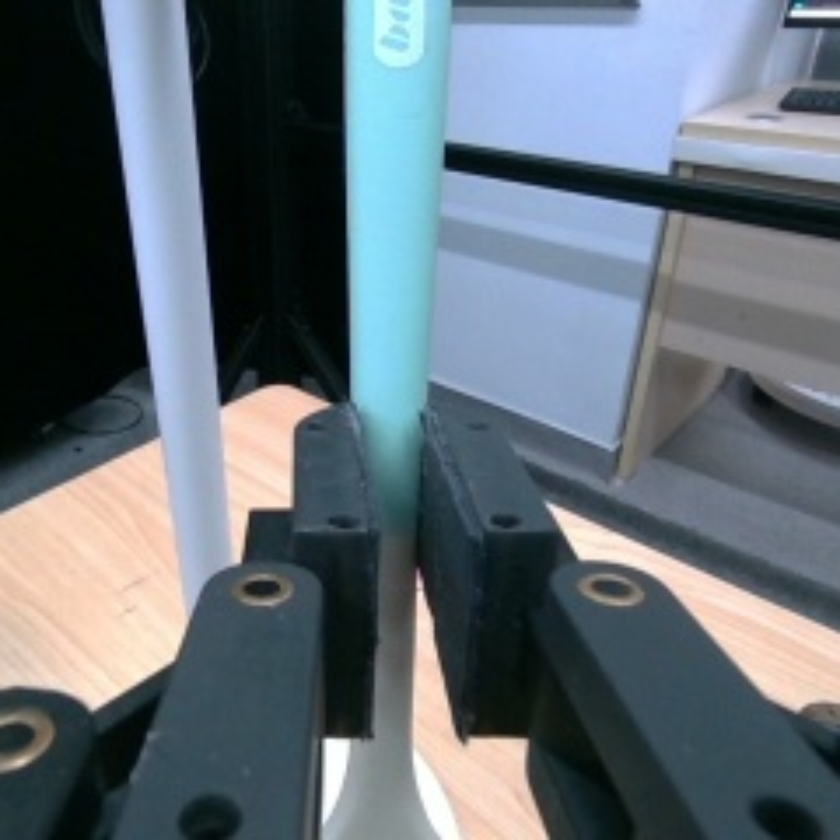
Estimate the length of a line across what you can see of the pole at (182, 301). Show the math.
Real size ≈ 1.8 cm
Edges: (142, 306), (208, 298)
Apparent size = √((208 − 142)² + (306 − 298)²) = 66 px
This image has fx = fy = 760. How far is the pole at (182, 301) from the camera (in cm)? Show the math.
Distance from the camera = focal length × real size / apparent size = 760 × 1.8 / 66 = 20.7 cm
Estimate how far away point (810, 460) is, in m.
1.650
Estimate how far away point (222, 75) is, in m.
1.512
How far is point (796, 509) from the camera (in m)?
1.502
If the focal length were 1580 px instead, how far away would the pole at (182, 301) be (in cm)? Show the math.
Distance from the camera = focal length × real size / apparent size = 1580 × 1.8 / 66 = 43.1 cm
